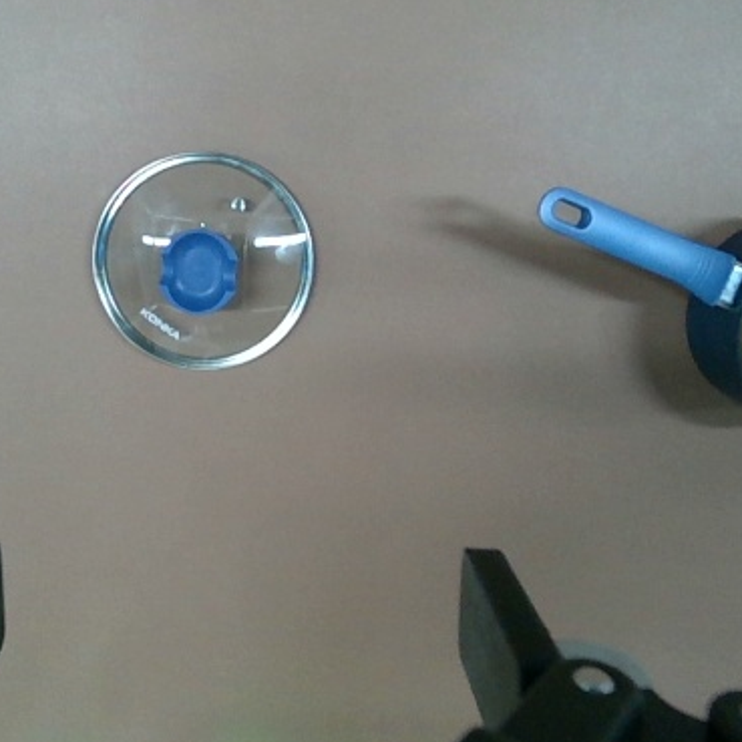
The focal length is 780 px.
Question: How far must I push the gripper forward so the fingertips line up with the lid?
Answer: The lid: 40.5 cm.

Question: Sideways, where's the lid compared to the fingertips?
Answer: About 4.5 cm left, I think.

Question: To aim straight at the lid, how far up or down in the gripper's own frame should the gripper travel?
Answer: Nudge it 5.3 cm up.

